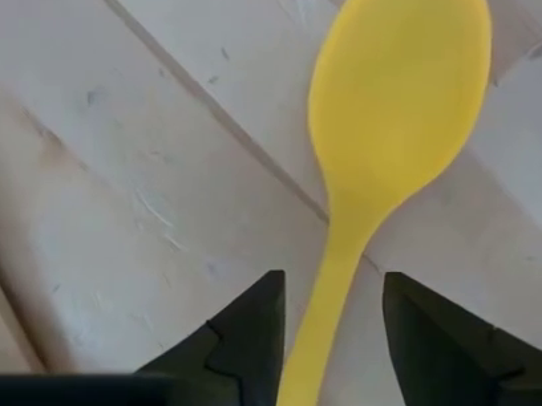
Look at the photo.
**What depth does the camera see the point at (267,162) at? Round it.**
13 centimeters

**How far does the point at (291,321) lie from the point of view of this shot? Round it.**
14 centimeters

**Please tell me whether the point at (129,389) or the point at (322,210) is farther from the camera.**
the point at (322,210)

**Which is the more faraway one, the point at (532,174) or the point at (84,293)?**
the point at (84,293)

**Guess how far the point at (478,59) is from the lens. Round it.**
11 centimeters

